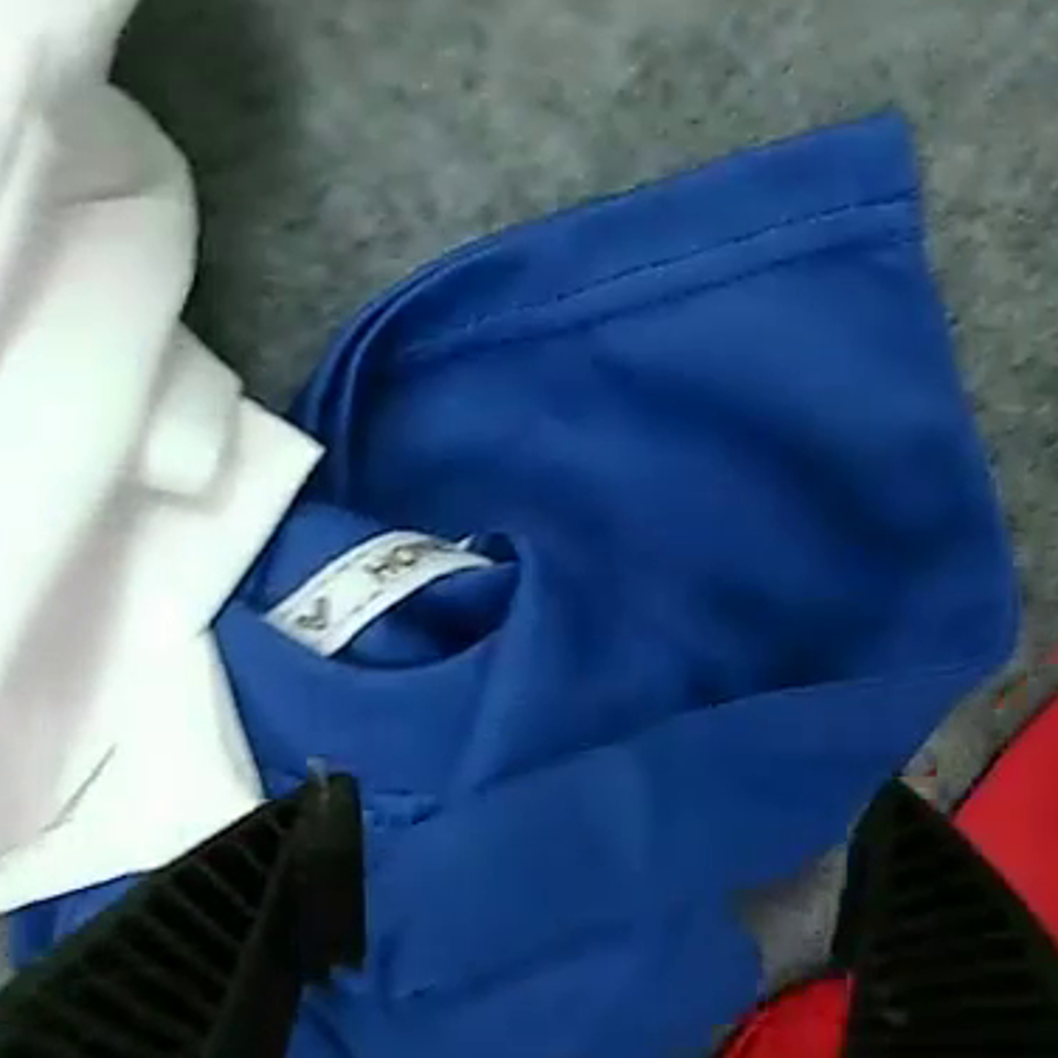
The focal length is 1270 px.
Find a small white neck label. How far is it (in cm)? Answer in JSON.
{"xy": [381, 586], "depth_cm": 18.7}
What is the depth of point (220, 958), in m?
0.103
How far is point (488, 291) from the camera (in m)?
0.192
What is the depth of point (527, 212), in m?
0.193
